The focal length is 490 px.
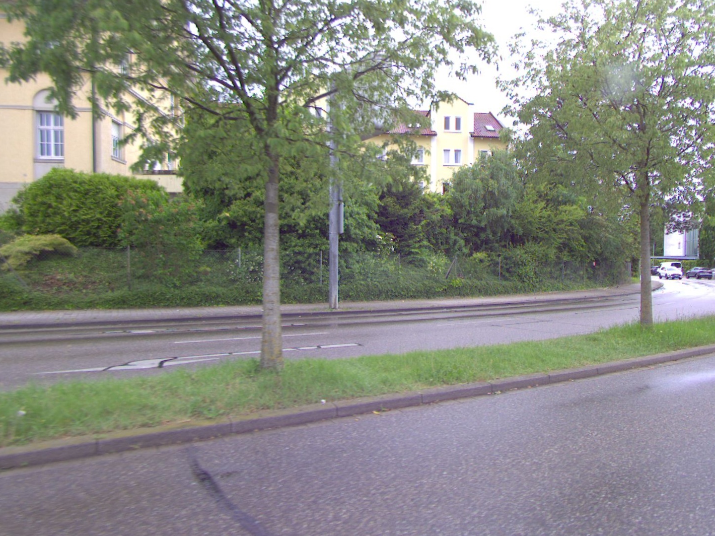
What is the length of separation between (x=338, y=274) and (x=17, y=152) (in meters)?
13.1

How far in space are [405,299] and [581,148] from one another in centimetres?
1028

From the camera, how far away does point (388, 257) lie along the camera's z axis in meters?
20.6

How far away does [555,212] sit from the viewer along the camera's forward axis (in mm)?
24499

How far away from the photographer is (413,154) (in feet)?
21.2

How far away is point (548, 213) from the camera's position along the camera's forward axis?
2410 cm

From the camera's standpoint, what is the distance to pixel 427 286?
19.3 meters

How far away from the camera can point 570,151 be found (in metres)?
8.94

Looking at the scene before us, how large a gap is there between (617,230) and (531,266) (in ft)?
34.8

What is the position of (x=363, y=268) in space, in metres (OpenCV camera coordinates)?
(0.27, 0.01, 18.74)

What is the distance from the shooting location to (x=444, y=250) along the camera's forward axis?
23133 millimetres

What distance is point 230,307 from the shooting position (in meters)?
14.0

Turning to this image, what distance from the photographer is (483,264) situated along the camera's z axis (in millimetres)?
21432

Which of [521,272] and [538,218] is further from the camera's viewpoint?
[538,218]

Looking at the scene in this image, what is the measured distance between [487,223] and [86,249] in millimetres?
16659

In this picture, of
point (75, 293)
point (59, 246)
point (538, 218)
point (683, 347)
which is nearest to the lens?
point (683, 347)

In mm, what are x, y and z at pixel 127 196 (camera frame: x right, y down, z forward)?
(-6215, -1889, 13911)

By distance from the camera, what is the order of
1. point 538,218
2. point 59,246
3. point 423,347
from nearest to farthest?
point 423,347, point 59,246, point 538,218

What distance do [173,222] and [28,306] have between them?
4.02 meters

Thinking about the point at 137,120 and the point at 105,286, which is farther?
the point at 105,286

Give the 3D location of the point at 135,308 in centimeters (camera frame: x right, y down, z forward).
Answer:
(-585, 103, 1357)

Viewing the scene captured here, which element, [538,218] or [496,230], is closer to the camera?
[496,230]

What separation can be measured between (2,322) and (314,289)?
8.21m
